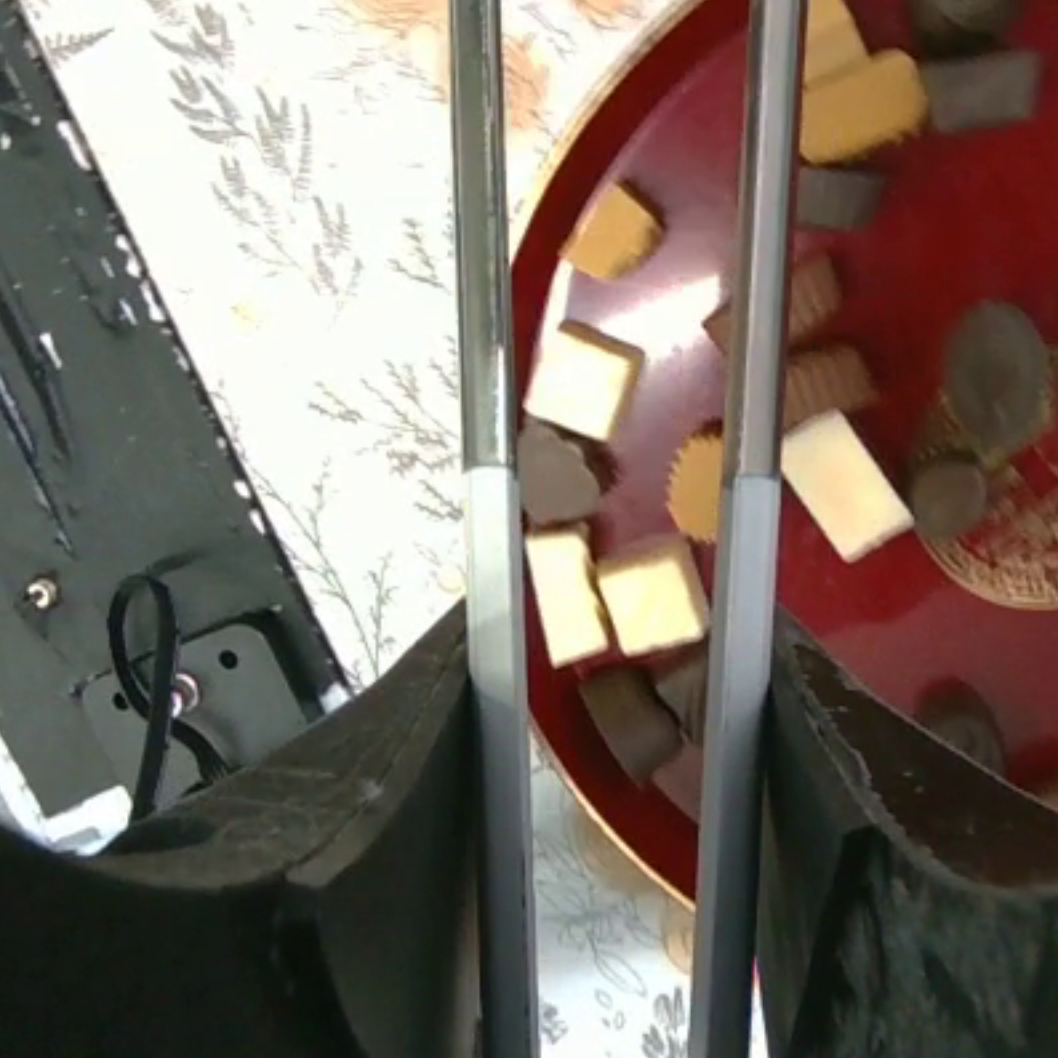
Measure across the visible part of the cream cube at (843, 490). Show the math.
Actual span ≈ 3.8 cm
Edges: (799, 425), (880, 544)
Span in pixels = √((880 - 799)² + (544 - 425)²) = 144 px
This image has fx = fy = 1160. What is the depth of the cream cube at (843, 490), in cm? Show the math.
Distance = focal length · actual span / span in pixels = 1160 · 3.8 / 144 = 30.6 cm
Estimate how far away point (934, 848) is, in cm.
7.1
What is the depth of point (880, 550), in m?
0.315
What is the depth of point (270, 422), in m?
0.338
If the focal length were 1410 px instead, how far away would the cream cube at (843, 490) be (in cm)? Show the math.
Distance = focal length · actual span / span in pixels = 1410 · 3.8 / 144 = 37.2 cm
